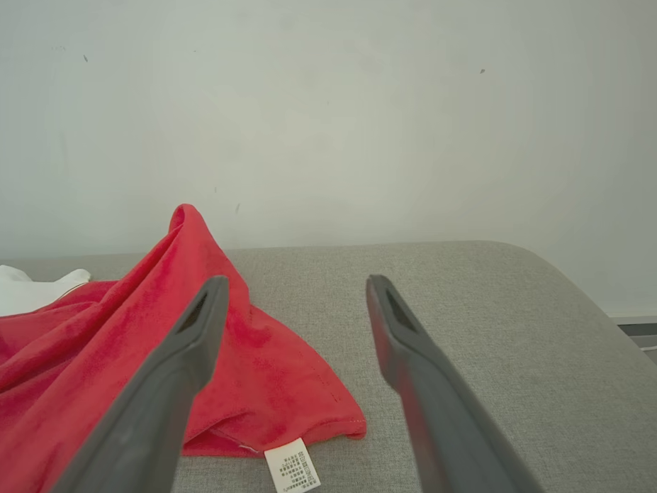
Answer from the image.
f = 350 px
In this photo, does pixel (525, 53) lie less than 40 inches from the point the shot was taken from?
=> yep
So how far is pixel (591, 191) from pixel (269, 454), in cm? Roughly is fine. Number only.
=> 67
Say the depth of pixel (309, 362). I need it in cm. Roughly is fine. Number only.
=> 28
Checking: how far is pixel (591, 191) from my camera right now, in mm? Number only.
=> 612
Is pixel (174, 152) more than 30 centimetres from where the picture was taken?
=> yep
